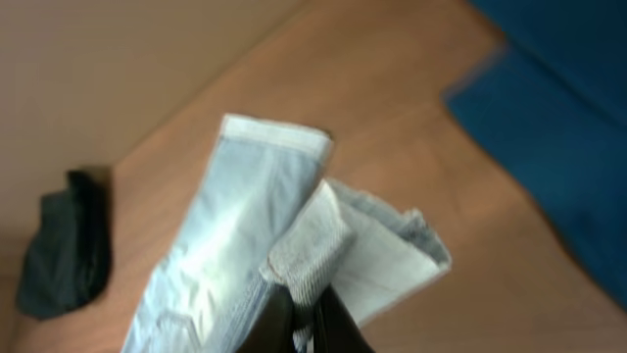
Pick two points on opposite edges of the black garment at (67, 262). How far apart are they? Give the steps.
Physical size ≈ 28.7 cm
Opposite edges: (52, 317), (91, 179)
Apparent size = sqrt((91 - 52)^2 + (317 - 179)^2) = 143 px
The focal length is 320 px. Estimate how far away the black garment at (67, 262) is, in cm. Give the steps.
Depth = focal length * physical size / apparent size = 320 * 28.7 / 143 = 64.2 cm
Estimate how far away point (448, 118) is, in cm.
32.4
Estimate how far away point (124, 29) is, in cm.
44.1
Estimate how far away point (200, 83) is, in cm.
56.8
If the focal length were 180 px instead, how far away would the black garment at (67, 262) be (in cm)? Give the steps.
Depth = focal length * physical size / apparent size = 180 * 28.7 / 143 = 36.1 cm
